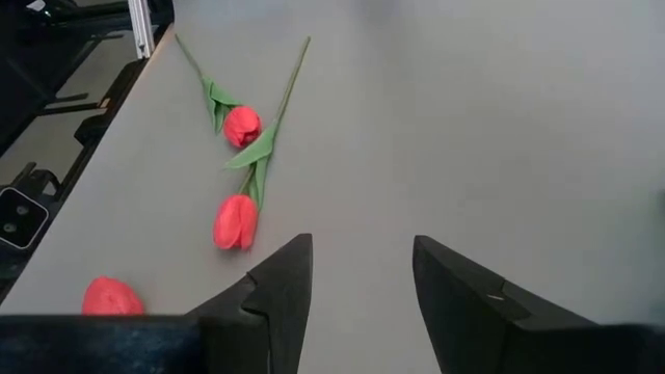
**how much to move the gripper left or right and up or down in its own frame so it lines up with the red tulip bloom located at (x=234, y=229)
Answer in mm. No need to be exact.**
86 mm to the left and 62 mm down

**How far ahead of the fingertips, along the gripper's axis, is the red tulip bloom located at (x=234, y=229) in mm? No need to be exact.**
130 mm

